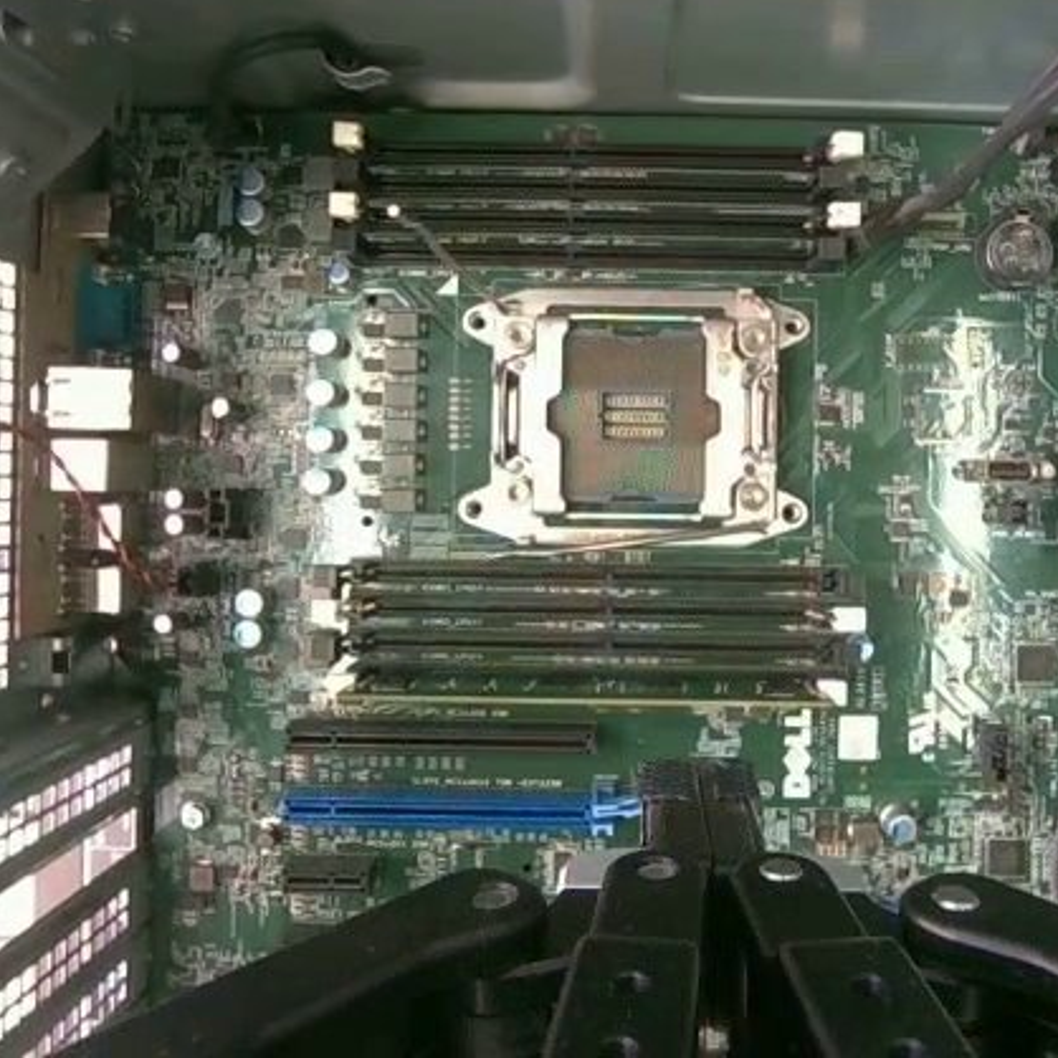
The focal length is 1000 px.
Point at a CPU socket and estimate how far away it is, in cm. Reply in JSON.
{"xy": [634, 398], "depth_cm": 29.6}
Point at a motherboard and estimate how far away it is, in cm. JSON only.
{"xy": [578, 456], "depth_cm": 29.5}
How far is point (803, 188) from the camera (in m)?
0.29
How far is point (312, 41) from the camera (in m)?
0.26
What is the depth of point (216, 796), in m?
0.30
